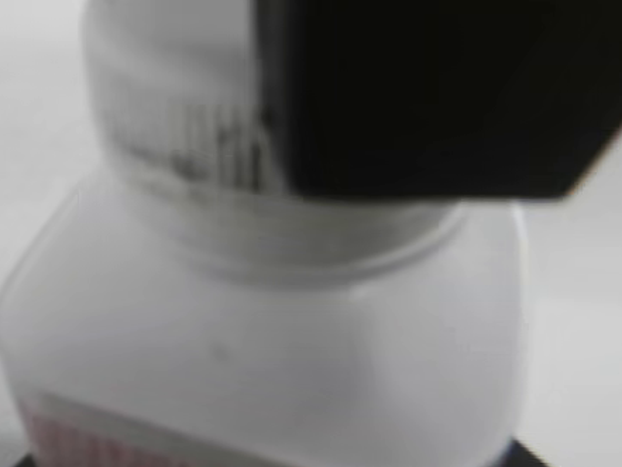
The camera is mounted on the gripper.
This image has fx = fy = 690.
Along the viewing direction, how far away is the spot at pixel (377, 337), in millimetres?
The spot at pixel (377, 337) sits about 169 millimetres away.

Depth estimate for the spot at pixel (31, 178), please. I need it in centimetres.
Roughly 22.3 centimetres from the viewpoint.

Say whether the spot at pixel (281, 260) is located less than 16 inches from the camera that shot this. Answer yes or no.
Yes

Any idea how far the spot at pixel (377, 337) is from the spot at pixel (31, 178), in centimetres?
I'd say 12.8 centimetres.

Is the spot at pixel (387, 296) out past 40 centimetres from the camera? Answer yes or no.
No

